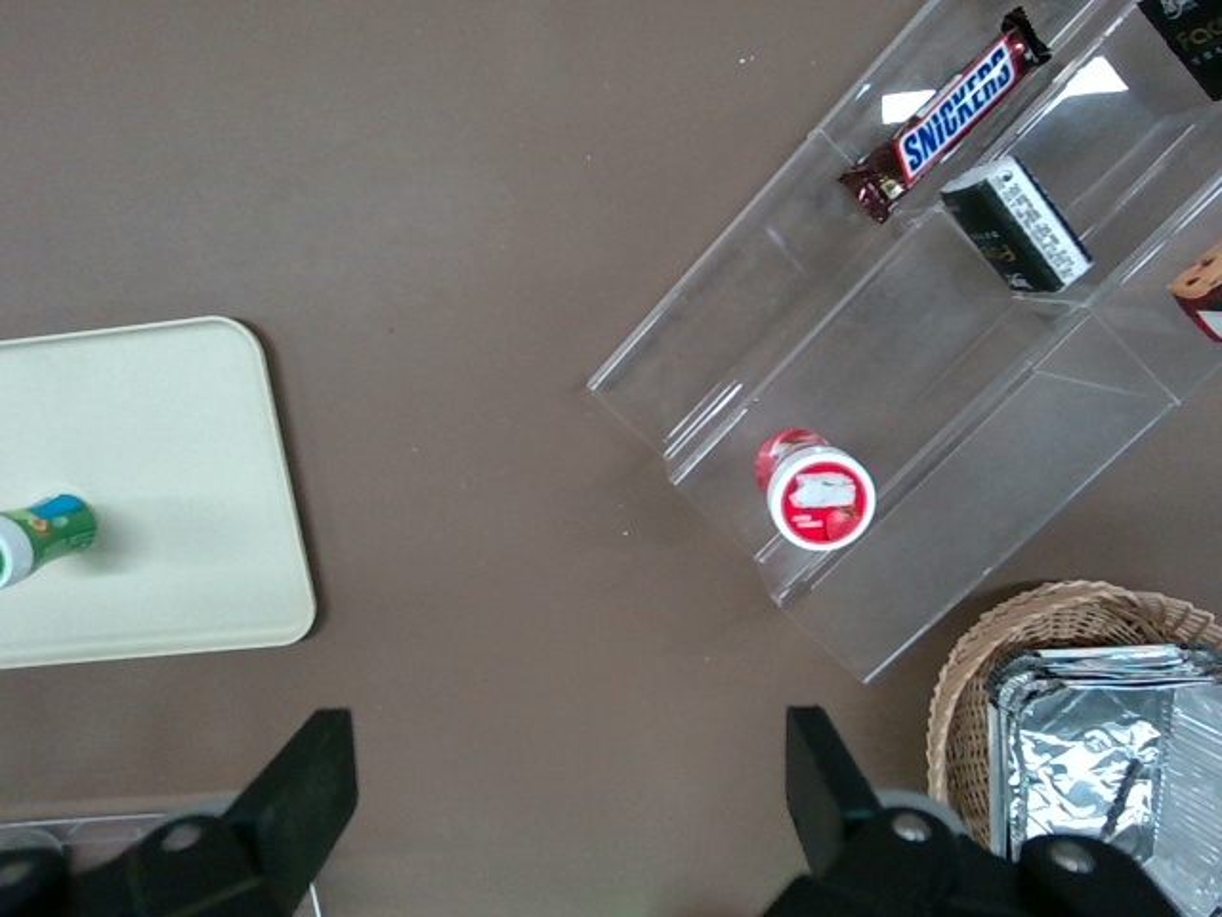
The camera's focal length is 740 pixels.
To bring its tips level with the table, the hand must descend 0.41 m.
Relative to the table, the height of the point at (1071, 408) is 0.15 m.
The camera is 0.55 m above the table.
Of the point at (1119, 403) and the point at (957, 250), the point at (1119, 403) is higher.
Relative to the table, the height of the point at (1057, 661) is 0.06 m.
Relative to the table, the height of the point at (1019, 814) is 0.07 m.
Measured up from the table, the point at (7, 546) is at 0.08 m.
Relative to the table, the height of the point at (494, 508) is 0.00 m.
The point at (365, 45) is 0.00 m above the table.
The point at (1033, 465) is 0.15 m above the table.
